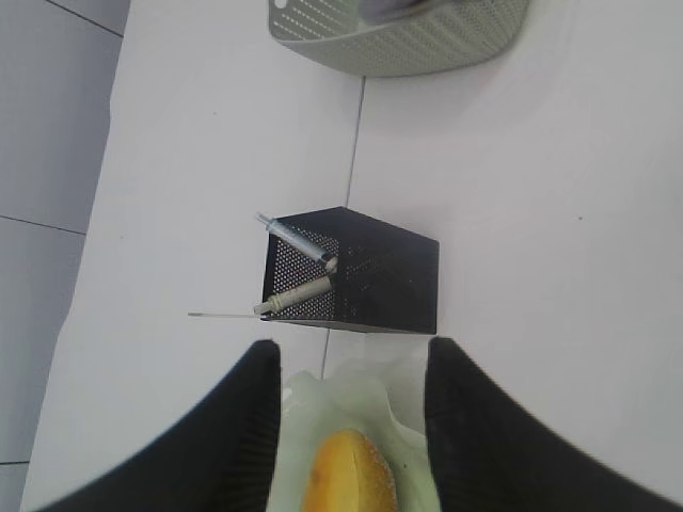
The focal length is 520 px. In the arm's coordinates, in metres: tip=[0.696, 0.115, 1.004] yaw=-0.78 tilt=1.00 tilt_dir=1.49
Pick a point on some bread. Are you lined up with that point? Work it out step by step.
Bread: pixel (347, 481)
Where the gripper would land if it went straight down: (666, 405)
Offset right in the image ~ -0.173 m
Offset up in the image ~ -0.046 m
Image right, in the arm's axes = (cos(yaw), sin(yaw)) = (cos(-0.78), sin(-0.78)) = (0.711, -0.703)
Image up, in the arm's axes = (-sin(yaw), cos(yaw)) = (0.703, 0.711)
Move = offset right * image right + offset up * image up = -0.173 * (0.711, -0.703) + (-0.046) * (0.703, 0.711) = (-0.155, 0.089) m
New position = tip + move = (0.696, 0.115) + (-0.155, 0.089) = (0.541, 0.204) m
Length of the move = sqrt((-0.155)**2 + 0.089**2) = 0.179 m
Lined up (within 0.02 m)? 0.179 >= 0.02, so no
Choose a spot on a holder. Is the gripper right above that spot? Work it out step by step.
Holder: pixel (368, 282)
Where the gripper would land if it went straight down: (666, 405)
Offset right in the image ~ -0.130 m
Offset up in the image ~ 0.073 m
Image right, in the arm's axes = (cos(yaw), sin(yaw)) = (cos(-0.78), sin(-0.78)) = (0.711, -0.703)
Image up, in the arm's axes = (-sin(yaw), cos(yaw)) = (0.703, 0.711)
Move = offset right * image right + offset up * image up = -0.130 * (0.711, -0.703) + 0.073 * (0.703, 0.711) = (-0.041, 0.143) m
New position = tip + move = (0.696, 0.115) + (-0.041, 0.143) = (0.655, 0.258) m
Length of the move = sqrt((-0.041)**2 + 0.143**2) = 0.149 m
Lined up (within 0.02 m)? 0.149 >= 0.02, so no
